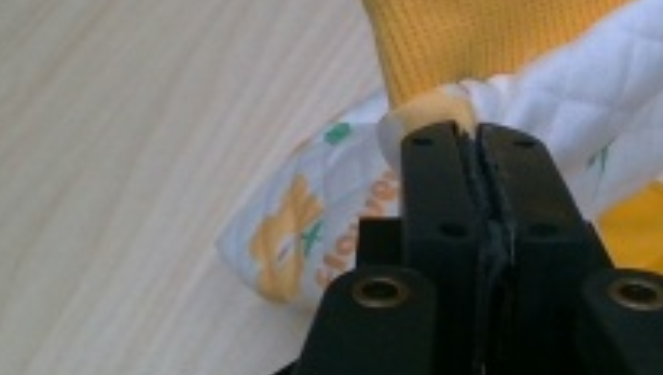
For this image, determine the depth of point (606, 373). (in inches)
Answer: 2.6 in
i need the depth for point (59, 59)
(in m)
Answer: 0.275 m
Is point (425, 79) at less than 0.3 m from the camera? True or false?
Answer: true
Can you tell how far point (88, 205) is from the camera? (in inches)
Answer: 9.7 in
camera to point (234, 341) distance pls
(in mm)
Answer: 216 mm
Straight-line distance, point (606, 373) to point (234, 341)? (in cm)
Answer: 16.3 cm
